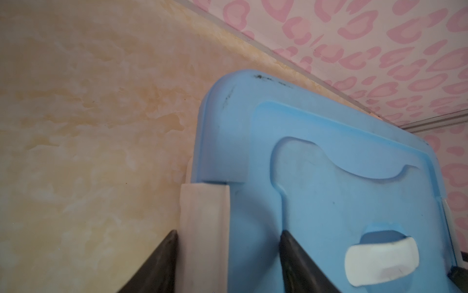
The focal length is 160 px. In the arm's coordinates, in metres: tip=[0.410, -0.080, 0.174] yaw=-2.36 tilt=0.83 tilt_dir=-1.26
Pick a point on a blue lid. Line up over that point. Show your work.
Blue lid: pixel (325, 173)
Spot straight below the gripper: (226, 241)
Offset right in the image ~ 0.079 m
Offset up in the image ~ 0.037 m
Image right, in the arm's axes = (cos(yaw), sin(yaw)) = (cos(-2.36), sin(-2.36)) = (-0.710, -0.704)
Image up, in the arm's axes = (-sin(yaw), cos(yaw)) = (0.704, -0.710)
Move = offset right * image right + offset up * image up = 0.079 * (-0.710, -0.704) + 0.037 * (0.704, -0.710) = (-0.030, -0.082) m
Target = tip + move = (0.410, -0.080) + (-0.030, -0.082) = (0.380, -0.162) m
Length of the move = sqrt((-0.030)**2 + (-0.082)**2) = 0.087 m
Lined up already (within 0.02 m)? 0.087 >= 0.02, so no
